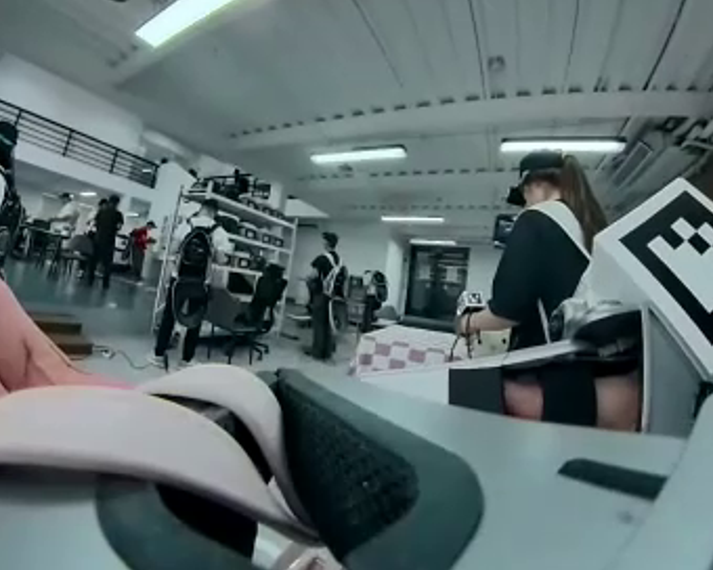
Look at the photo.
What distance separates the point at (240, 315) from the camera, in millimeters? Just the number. 3439
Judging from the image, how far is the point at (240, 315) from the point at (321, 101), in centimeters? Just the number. 255.9
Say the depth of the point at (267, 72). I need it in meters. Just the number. 2.527
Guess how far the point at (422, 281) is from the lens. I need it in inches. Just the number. 248.0
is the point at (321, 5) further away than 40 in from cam Yes.
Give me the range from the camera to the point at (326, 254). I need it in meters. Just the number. 4.260
